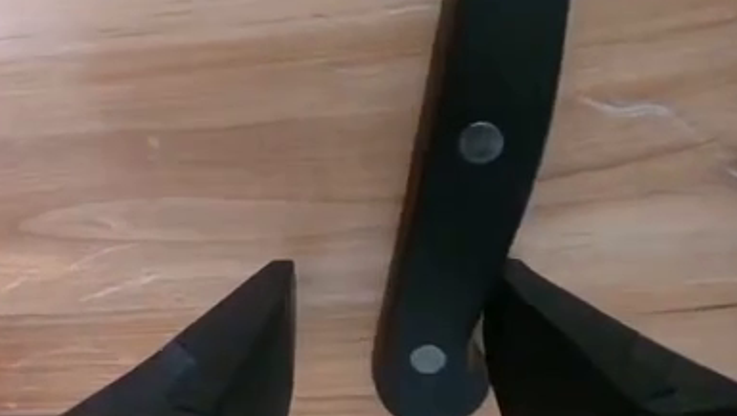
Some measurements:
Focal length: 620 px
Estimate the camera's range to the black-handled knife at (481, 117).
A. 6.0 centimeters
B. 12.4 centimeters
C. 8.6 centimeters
C. 8.6 centimeters

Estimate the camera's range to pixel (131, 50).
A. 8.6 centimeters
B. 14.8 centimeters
A. 8.6 centimeters

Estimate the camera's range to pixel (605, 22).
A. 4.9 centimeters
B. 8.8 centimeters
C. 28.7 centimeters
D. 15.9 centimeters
B. 8.8 centimeters

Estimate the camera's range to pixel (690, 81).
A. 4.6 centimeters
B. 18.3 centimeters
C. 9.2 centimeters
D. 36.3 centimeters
C. 9.2 centimeters

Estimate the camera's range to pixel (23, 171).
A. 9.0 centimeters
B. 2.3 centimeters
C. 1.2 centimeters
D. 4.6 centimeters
A. 9.0 centimeters

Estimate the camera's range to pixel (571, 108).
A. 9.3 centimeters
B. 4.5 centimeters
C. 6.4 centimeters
A. 9.3 centimeters

